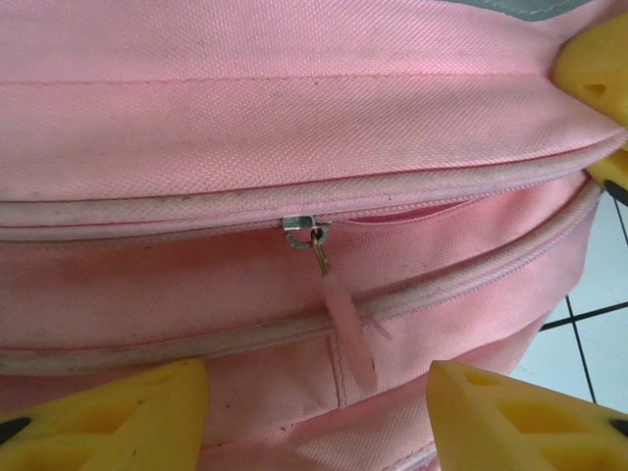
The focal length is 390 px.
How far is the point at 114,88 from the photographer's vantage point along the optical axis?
0.083 m

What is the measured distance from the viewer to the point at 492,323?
0.126m

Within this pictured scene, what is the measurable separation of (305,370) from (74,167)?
73 mm

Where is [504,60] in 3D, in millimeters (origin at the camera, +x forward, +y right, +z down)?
(107, 54, -49)

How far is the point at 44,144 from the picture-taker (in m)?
0.078

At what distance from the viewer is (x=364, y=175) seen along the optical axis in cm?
8.7

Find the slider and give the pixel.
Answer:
(299, 229)

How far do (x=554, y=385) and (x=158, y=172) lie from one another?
0.924 feet

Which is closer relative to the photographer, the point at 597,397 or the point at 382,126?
the point at 382,126

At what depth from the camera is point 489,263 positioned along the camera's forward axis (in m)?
0.114

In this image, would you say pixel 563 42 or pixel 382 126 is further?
pixel 563 42

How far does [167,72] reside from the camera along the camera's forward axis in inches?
3.32

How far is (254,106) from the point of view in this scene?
0.283ft

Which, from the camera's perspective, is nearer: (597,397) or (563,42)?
(563,42)

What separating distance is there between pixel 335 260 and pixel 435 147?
38 millimetres

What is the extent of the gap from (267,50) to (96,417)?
0.083 meters

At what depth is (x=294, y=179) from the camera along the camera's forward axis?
0.083 metres

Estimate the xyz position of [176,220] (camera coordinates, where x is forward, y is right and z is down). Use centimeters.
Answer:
(7.9, -2.8, -0.4)
